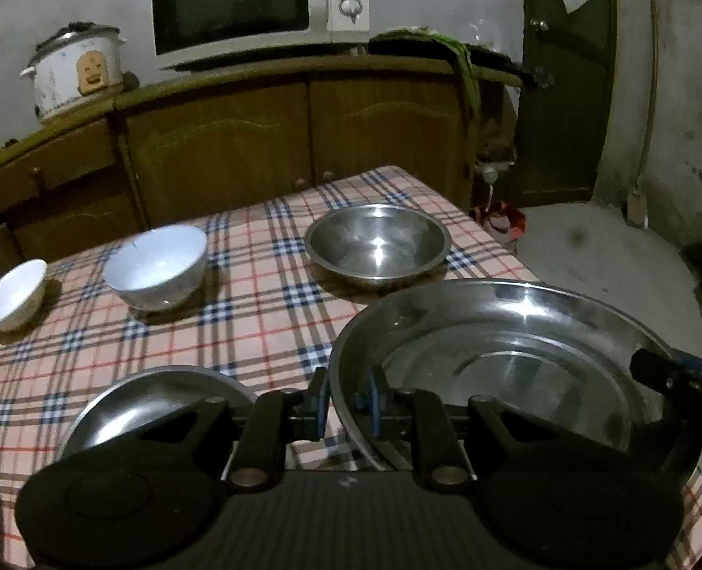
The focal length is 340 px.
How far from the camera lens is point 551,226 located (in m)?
1.39

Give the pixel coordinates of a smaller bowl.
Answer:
[14, 294]

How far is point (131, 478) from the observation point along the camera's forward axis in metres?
0.05

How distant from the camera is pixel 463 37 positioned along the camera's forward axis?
3.054ft

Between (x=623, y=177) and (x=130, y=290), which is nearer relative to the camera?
(x=130, y=290)

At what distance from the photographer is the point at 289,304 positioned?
0.35 m

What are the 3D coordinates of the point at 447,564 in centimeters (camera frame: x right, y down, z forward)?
(1.4, 4.1, 3.6)

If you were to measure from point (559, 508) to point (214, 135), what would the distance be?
2.197 feet

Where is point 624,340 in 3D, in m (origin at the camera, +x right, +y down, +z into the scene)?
(0.182, 0.035, 0.170)

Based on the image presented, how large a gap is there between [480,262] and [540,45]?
52.63 inches

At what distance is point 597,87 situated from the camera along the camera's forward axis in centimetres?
121.6

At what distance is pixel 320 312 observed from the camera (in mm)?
342

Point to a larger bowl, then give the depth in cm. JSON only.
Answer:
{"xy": [158, 267], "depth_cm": 36.1}

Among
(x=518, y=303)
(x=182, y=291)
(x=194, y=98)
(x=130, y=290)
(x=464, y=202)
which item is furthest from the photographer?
(x=464, y=202)

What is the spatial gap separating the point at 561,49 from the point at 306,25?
128.9 centimetres

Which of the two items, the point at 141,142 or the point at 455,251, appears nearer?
the point at 455,251

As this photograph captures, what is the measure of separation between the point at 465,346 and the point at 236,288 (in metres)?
0.27

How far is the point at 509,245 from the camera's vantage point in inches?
41.44

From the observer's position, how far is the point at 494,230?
3.404ft
